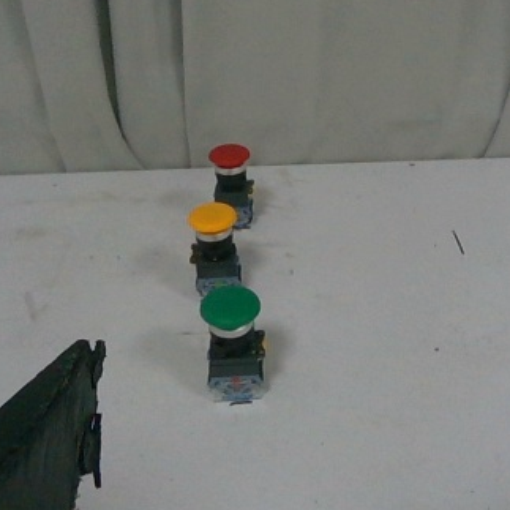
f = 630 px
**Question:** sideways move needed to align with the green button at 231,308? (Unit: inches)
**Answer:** left: 1.5 inches

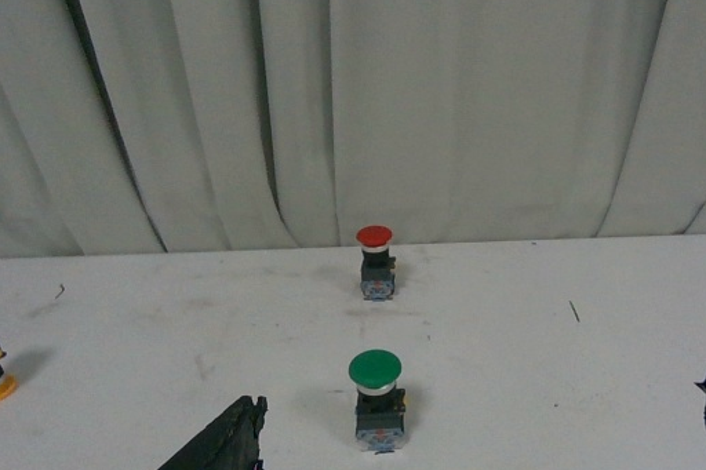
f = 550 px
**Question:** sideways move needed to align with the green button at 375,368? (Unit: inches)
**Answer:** left: 1.5 inches

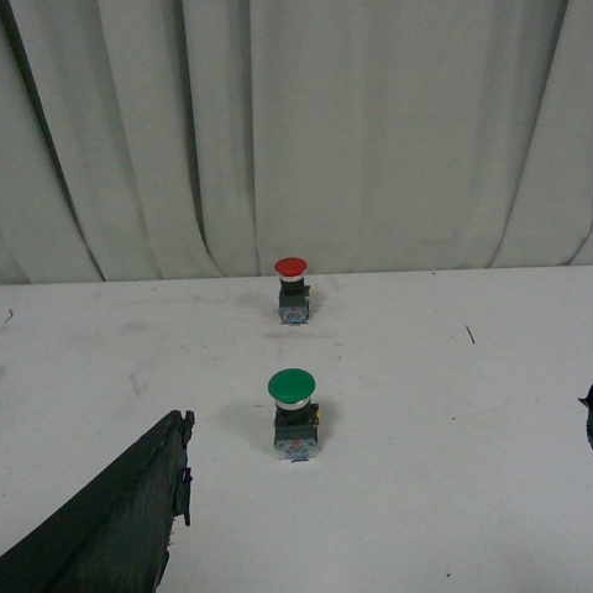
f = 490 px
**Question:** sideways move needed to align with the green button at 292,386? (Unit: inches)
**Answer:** left: 1.5 inches

